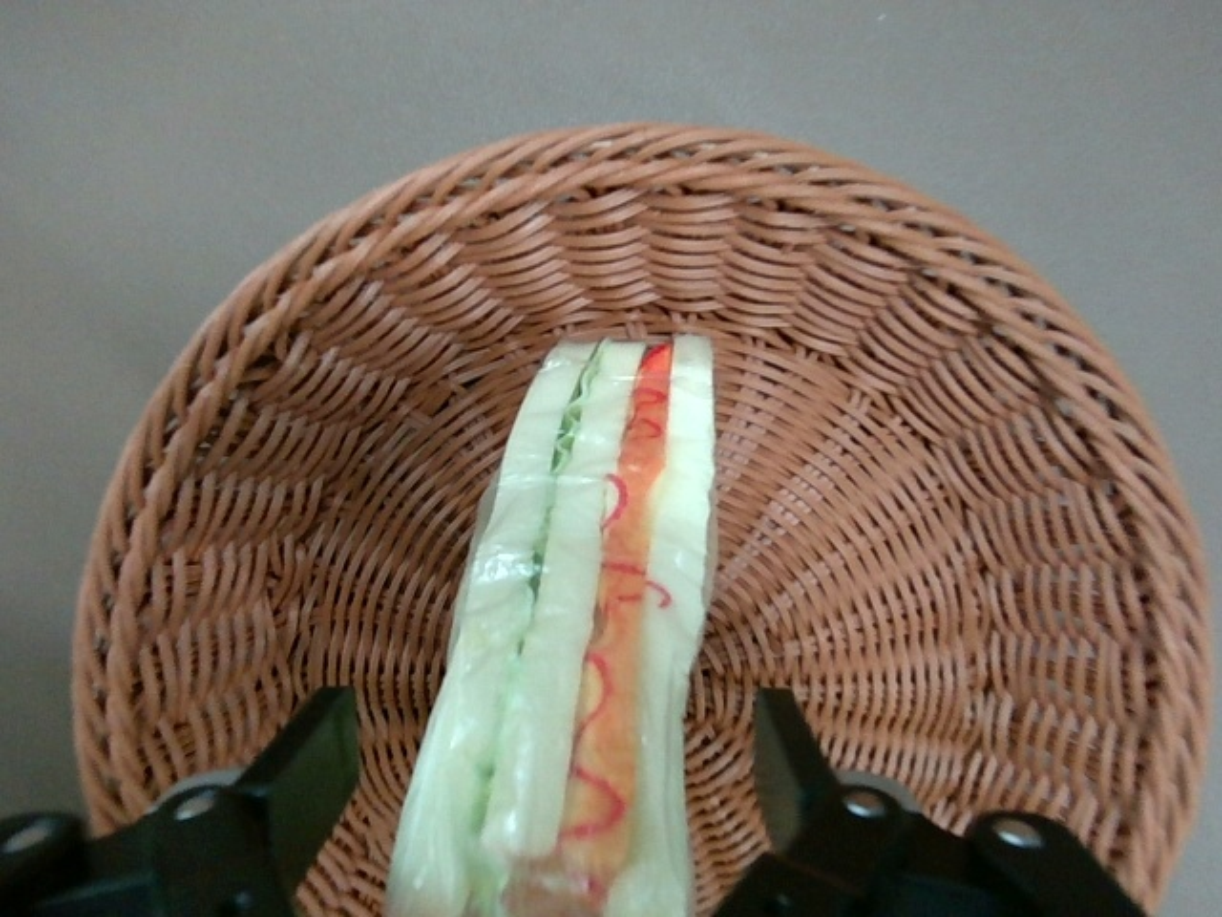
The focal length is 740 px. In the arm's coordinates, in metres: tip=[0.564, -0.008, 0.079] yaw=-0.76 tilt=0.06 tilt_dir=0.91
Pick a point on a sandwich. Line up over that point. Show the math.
Sandwich: at (583, 633)
Going straight down, the gripper lands at: (561, 705)
Gap right in the image ≈ 0.006 m
Gap up in the image ≈ 0.023 m
Image right, in the arm's axes = (cos(yaw), sin(yaw)) = (cos(-0.76), sin(-0.76)) = (0.725, -0.689)
Image up, in the arm's axes = (-sin(yaw), cos(yaw)) = (0.689, 0.725)
Move = gap right × image right + gap up × image up = 0.006 × (0.725, -0.689) + 0.023 × (0.689, 0.725) = (0.020, 0.013) m
Goal = tip + move = (0.564, -0.008) + (0.020, 0.013) = (0.584, 0.005) m
Length of the move = √(0.020² + 0.013²) = 0.024 m
Lined up to begin with (within 0.02 m)? 0.024 ≥ 0.02, so no
